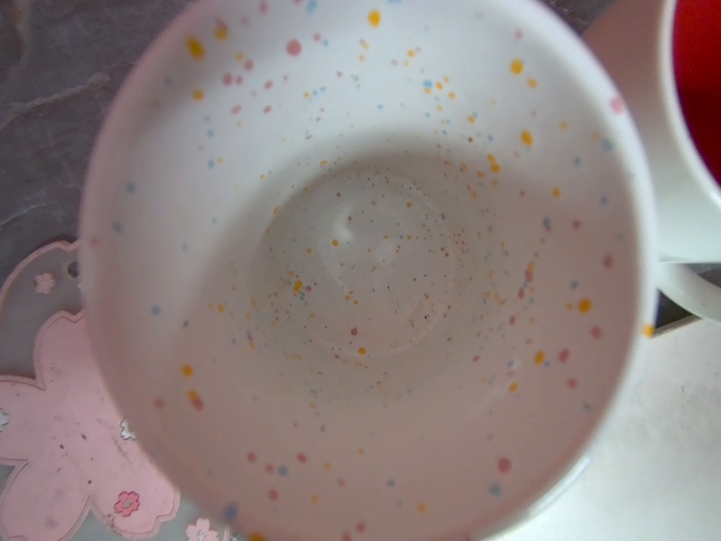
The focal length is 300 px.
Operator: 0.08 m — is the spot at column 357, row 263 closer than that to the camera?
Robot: no
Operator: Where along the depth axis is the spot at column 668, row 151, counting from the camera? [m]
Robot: 0.063
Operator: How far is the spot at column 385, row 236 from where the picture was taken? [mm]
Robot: 128
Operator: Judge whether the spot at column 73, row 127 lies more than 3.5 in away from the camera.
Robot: yes
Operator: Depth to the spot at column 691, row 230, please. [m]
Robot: 0.070
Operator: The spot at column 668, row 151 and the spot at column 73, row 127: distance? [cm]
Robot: 21.8
